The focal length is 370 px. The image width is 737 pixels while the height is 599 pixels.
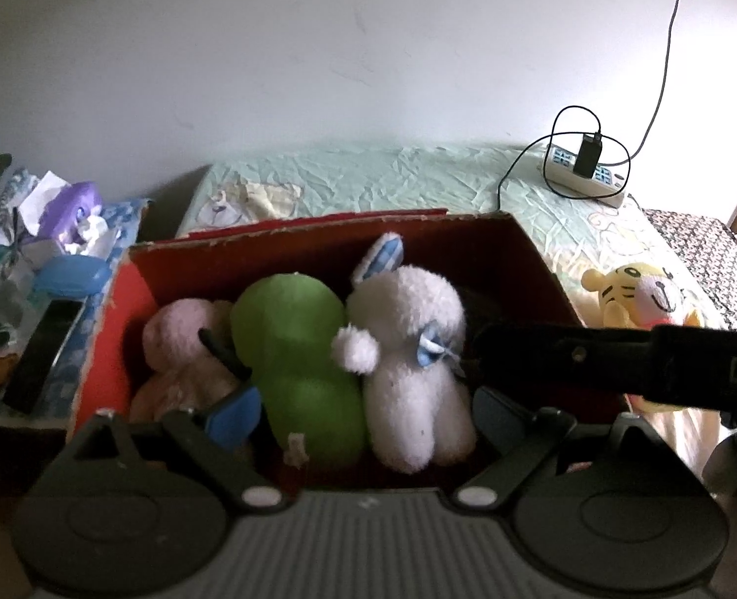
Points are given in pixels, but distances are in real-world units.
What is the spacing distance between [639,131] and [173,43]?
0.951 meters

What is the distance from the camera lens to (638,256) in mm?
441

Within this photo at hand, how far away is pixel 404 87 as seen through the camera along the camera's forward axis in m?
0.532

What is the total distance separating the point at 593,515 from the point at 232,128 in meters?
0.644

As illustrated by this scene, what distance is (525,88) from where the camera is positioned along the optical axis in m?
0.545

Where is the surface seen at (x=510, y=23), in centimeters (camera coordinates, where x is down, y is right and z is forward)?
(-46.0, 23.3, 44.9)

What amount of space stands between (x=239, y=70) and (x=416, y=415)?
1.818 ft

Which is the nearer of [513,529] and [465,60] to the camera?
[513,529]

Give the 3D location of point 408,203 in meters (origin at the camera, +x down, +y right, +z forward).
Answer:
(-0.131, 0.054, 0.488)

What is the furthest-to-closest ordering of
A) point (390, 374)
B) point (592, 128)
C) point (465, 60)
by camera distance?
point (592, 128)
point (465, 60)
point (390, 374)

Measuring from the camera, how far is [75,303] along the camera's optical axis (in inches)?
13.76

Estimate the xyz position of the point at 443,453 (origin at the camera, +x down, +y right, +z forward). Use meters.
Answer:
(0.079, 0.038, 0.174)

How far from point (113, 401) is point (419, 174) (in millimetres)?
506

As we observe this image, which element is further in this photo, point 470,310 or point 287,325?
point 470,310

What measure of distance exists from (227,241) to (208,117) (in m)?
0.421

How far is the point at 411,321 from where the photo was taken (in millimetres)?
191

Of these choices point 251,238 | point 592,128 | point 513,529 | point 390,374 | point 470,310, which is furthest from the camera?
point 592,128

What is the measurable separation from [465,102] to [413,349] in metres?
0.544

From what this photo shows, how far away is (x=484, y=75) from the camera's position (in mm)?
523

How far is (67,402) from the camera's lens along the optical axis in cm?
27.0

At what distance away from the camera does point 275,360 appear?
0.189 m

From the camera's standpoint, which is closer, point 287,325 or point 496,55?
point 287,325

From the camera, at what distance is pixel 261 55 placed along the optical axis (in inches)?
17.91
